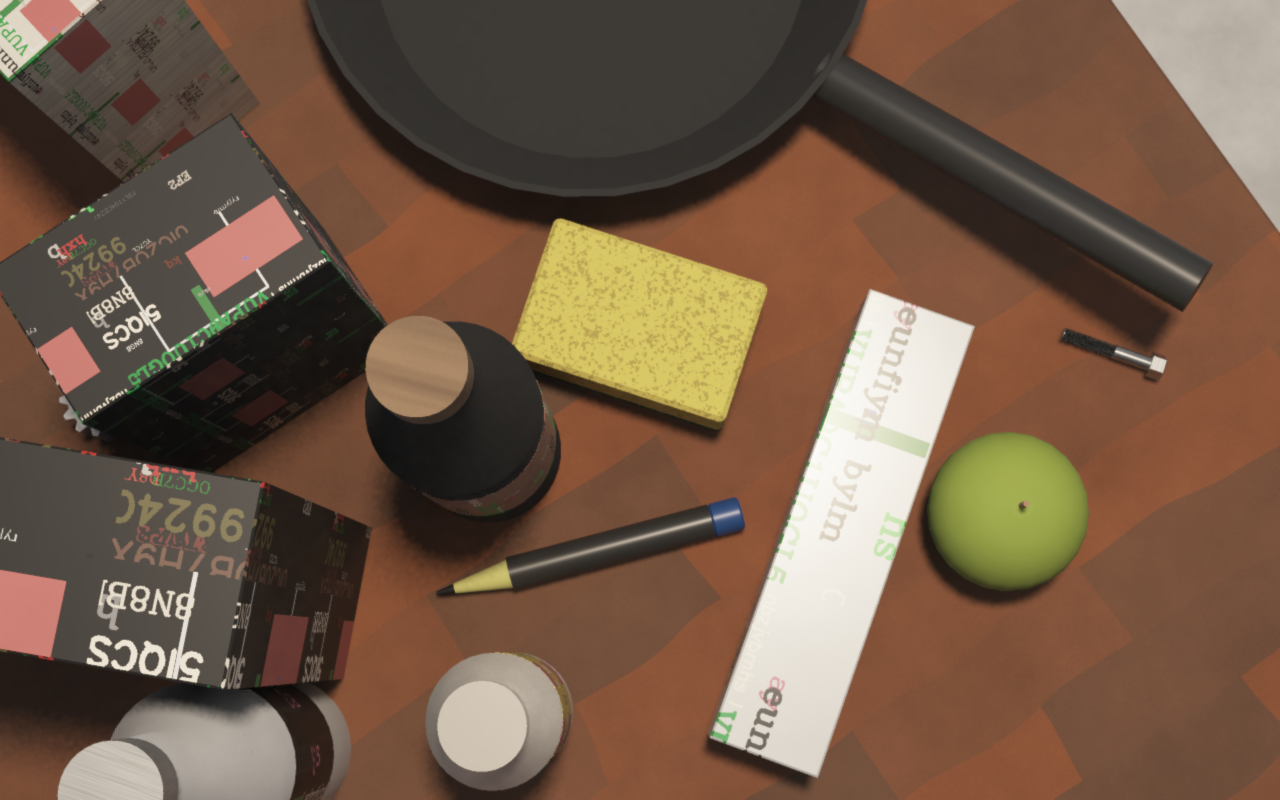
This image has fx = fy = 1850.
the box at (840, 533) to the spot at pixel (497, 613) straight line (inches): 5.8
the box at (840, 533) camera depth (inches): 28.4
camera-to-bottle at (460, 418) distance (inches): 22.4
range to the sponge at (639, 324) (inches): 29.0
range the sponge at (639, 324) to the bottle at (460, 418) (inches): 7.1
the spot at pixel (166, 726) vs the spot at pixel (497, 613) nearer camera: spot at pixel (166, 726)
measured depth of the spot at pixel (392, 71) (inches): 30.4
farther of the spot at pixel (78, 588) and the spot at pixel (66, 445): spot at pixel (66, 445)
